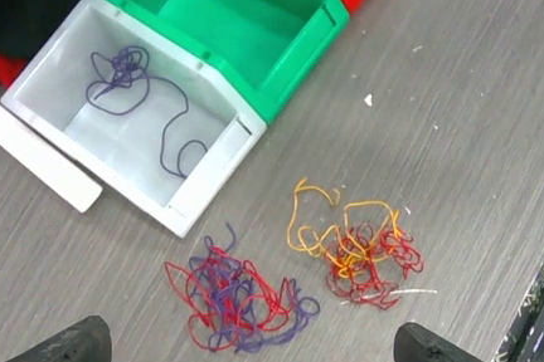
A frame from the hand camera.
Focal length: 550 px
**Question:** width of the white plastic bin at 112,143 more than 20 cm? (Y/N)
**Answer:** N.

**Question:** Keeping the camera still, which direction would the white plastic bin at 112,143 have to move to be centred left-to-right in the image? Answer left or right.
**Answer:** Right.

